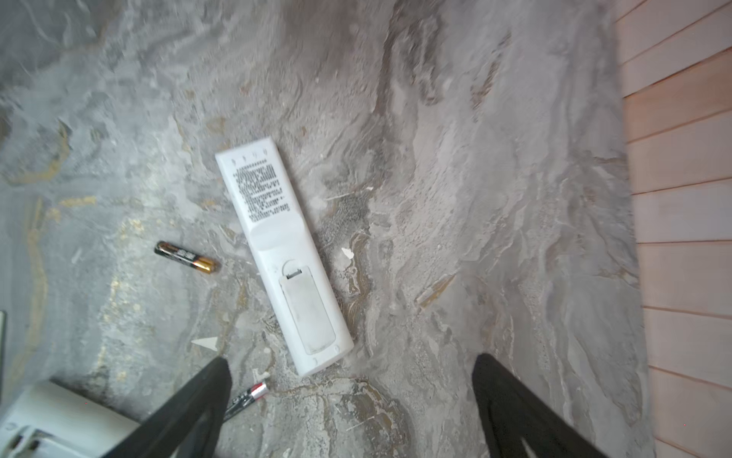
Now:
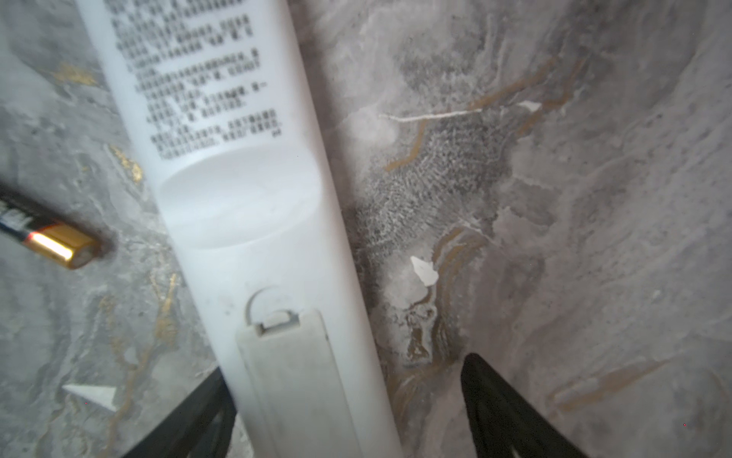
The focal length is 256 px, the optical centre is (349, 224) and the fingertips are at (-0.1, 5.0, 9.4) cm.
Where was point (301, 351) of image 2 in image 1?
[303, 282]
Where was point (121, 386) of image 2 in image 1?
[220, 335]
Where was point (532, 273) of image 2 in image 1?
[389, 246]
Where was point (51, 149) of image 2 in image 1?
[198, 229]
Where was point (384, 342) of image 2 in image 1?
[338, 287]
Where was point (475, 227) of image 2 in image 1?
[363, 232]
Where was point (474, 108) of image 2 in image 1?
[351, 192]
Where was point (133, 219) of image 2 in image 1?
[229, 252]
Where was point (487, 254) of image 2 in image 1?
[370, 241]
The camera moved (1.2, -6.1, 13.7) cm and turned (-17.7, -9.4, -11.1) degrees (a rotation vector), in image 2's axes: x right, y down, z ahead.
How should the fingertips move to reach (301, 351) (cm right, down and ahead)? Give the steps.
Same point in image 1: (303, 282)
Lens distortion: small
With the camera's turn undone = (303, 282) rotated by (17.7, 9.4, 11.1) degrees = (344, 196)
Shift in y = 196 − 351 = -155 px
Pixels from centre = 196 − 224 = -28 px
Depth = (focal length × move down − pixels from centre × move ahead) / shift = (256 × (-6.1) − (-28) × 13.7) / (-155) = (-1561.6 − (-383.6)) / (-155) = -1178 / (-155) = 7.6 cm
Right of the camera ≈ -1.4 cm
Down from the camera ≈ 3.5 cm
From the fingertips = (right, down, depth) − fingertips = (-1.4, 3.5, 7.6) − (-0.1, 5.0, 9.4) = (-1.3, -1.5, -1.8) cm
Would the fingertips close on that exact spot? no
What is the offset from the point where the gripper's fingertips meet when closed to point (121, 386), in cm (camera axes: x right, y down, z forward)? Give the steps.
Same point in image 1: (220, 335)
Lens distortion: small
With the camera's turn undone = (220, 335) rotated by (17.7, 9.4, 11.1) degrees = (266, 227)
Shift in y = 227 − 386 = -159 px
Pixels from centre = 227 − 224 = 3 px
Depth = (focal length × move down − pixels from centre × move ahead) / shift = (256 × (-6.1) − 3 × 13.7) / (-159) = (-1561.6 − 41.1) / (-159) = -1602.7 / (-159) = 10.1 cm
Right of the camera ≈ -9.0 cm
Down from the camera ≈ 6.0 cm
From the fingertips = (right, down, depth) − fingertips = (-9.0, 6.0, 10.1) − (-0.1, 5.0, 9.4) = (-8.9, 1.0, 0.7) cm
Would the fingertips close on that exact spot? no
